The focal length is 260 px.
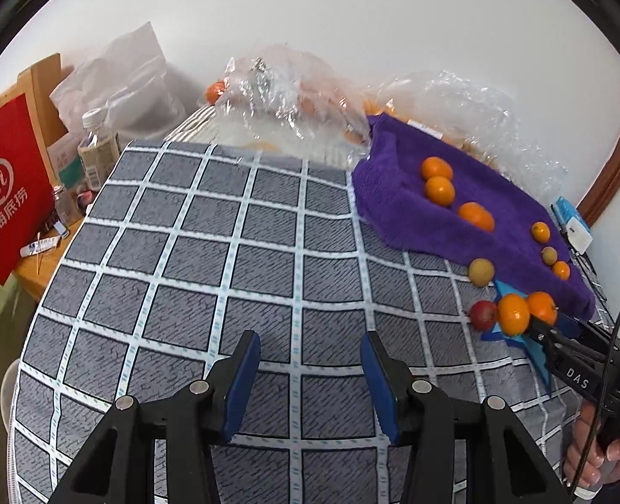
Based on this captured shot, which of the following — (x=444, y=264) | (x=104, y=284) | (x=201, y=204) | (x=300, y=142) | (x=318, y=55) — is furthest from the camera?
(x=318, y=55)

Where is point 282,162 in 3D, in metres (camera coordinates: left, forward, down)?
(0.024, 0.220, -0.079)

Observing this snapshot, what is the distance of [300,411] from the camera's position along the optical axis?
10.8 cm

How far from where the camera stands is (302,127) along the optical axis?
0.845 ft

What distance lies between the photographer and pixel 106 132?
0.778ft

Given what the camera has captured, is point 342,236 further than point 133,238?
Yes

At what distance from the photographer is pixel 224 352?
4.69 inches

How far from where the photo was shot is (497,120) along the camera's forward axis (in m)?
0.36

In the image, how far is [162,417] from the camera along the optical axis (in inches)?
2.28

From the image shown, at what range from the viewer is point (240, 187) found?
0.19 metres

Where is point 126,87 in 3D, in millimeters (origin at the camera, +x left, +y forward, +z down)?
(269, 256, -251)

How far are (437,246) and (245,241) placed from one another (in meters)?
0.15

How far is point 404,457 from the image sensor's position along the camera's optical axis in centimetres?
9.5

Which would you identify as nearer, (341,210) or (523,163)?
(341,210)

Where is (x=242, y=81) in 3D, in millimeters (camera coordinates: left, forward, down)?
(73, 234, -187)

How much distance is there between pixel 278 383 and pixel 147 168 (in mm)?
189

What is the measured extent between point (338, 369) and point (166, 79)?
573 millimetres

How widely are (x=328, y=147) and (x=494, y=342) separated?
242 millimetres

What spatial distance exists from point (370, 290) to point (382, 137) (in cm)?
17.7

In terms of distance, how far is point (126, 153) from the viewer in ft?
0.59

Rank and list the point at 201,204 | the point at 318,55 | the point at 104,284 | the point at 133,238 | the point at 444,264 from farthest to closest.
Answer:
the point at 318,55 → the point at 444,264 → the point at 201,204 → the point at 133,238 → the point at 104,284

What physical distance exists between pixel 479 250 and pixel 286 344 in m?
0.17

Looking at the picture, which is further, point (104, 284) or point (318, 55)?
point (318, 55)
